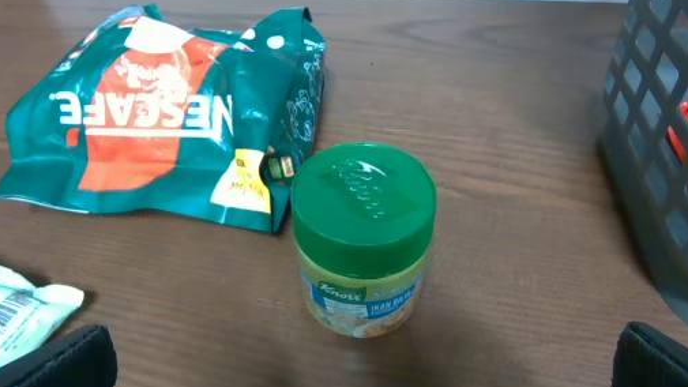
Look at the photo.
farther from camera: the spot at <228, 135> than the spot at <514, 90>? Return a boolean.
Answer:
false
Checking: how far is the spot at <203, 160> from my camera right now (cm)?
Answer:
In camera coordinates, the spot at <203, 160> has a depth of 29.0 cm.
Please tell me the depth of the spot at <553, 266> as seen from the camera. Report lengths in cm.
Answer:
Measured from the camera, the spot at <553, 266> is 27.1 cm away.
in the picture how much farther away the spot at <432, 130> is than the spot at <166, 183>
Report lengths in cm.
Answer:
The difference in camera distance, the spot at <432, 130> minus the spot at <166, 183>, is 8.0 cm.
